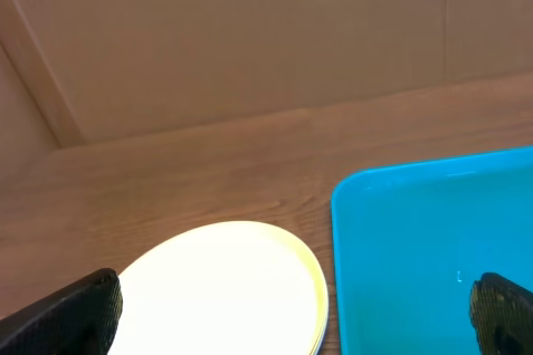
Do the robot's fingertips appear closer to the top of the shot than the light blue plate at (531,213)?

no

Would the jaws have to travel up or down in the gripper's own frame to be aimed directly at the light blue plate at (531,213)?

down

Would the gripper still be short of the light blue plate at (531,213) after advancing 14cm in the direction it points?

yes

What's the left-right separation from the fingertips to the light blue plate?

right 20.4cm

